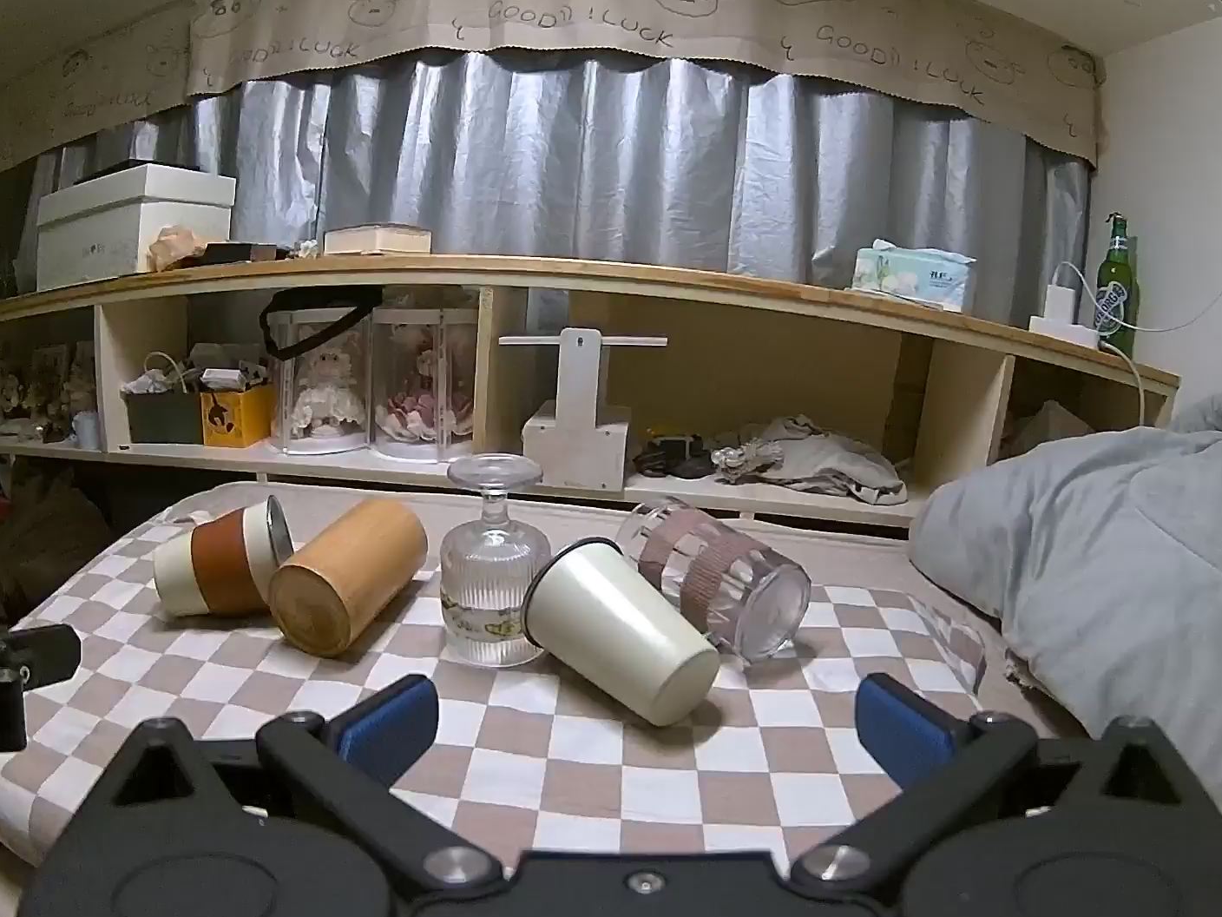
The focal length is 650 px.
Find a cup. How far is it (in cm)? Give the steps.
Pixel: (592, 611)
Opposite edges: (545, 565), (690, 710)
Size in the image = sqrt((690 - 545)^2 + (710 - 565)^2) = 205 px
Actual size: about 11.9 cm
Depth = focal length * actual size / size in the image = 650 * 11.9 / 205 = 37.7 cm
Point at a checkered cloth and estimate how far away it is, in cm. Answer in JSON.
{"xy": [534, 760], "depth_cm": 32.0}
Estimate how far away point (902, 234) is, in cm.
101.7
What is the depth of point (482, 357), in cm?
76.1
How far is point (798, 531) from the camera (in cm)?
78.6
